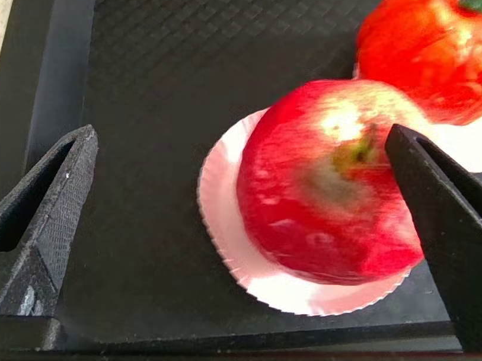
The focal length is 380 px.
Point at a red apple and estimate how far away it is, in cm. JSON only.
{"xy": [329, 226], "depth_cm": 10.7}
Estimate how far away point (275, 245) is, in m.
0.116
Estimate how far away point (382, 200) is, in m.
0.107
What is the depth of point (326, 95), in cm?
12.0
